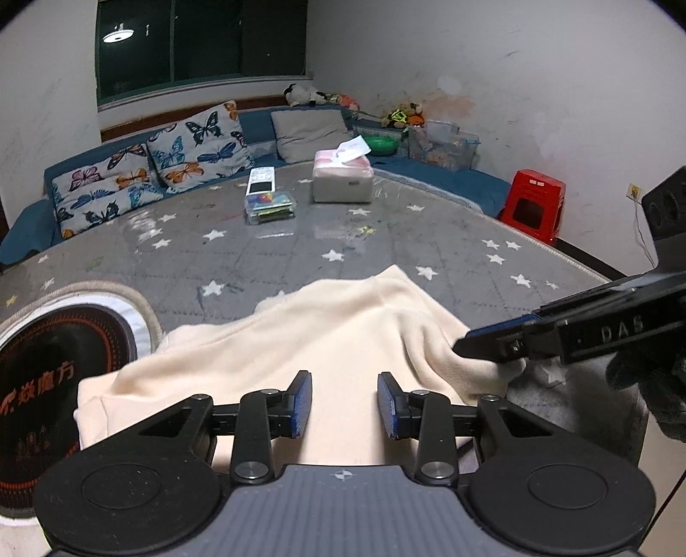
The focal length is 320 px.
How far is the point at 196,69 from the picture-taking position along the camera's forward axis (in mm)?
1983

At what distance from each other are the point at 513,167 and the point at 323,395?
83.43 inches

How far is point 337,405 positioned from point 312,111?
2409 millimetres

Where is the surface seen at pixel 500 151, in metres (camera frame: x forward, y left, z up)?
(1.742, -1.024, 0.986)

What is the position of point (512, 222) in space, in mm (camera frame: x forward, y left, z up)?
(1579, -947, 445)

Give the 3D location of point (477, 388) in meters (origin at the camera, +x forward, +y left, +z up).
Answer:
(0.175, -0.079, -0.053)

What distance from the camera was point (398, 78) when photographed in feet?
6.623

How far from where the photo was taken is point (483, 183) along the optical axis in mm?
1695

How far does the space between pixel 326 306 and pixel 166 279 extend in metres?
0.184

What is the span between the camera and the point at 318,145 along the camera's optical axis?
6.793 feet

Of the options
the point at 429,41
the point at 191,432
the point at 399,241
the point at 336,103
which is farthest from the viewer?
the point at 336,103

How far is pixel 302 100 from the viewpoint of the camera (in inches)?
82.17

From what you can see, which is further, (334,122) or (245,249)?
(334,122)

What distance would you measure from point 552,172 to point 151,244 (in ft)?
6.798

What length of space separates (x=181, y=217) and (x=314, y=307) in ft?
1.054

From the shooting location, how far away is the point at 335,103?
227.5 centimetres

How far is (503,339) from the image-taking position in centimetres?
15.7

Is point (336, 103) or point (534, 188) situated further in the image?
point (336, 103)

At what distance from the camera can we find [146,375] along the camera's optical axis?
0.548 feet

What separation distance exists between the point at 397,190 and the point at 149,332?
1.426 feet

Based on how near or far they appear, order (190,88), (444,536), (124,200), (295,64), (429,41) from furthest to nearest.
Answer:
1. (295,64)
2. (190,88)
3. (429,41)
4. (124,200)
5. (444,536)

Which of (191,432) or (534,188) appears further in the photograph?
(534,188)

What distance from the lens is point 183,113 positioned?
179.7cm
